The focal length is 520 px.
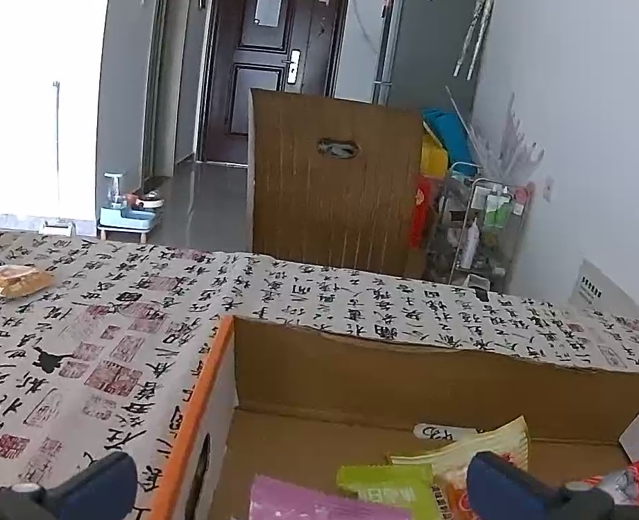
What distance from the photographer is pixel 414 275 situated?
74.29 inches

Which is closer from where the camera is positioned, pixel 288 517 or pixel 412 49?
pixel 288 517

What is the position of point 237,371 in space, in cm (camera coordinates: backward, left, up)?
(-32.3, 5.2, -7.1)

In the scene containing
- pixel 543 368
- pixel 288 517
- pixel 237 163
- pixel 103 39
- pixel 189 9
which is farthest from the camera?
pixel 237 163

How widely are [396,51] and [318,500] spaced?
2905 mm

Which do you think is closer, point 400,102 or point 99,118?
point 99,118

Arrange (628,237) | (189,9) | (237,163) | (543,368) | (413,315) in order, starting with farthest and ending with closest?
1. (237,163)
2. (189,9)
3. (628,237)
4. (413,315)
5. (543,368)

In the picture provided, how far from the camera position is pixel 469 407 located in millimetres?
332

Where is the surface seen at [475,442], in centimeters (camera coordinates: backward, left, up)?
(-30.7, -10.1, -11.4)

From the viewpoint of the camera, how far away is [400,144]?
3.717 feet

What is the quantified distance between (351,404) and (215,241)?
8.192 ft

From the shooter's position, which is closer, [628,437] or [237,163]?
[628,437]

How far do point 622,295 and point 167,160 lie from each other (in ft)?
10.801

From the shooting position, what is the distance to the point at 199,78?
4.269 metres

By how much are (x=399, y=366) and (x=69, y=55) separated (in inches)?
103.29

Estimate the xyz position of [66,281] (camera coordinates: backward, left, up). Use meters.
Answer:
(-0.476, 0.252, -0.016)

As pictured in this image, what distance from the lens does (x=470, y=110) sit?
112.39 inches

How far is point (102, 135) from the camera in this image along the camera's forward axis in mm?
2540

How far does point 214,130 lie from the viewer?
4527 millimetres

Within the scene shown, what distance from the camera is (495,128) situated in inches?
95.65

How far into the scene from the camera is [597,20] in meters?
1.466

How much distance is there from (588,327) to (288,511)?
50.6 cm

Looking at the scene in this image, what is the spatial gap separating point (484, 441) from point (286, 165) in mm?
836
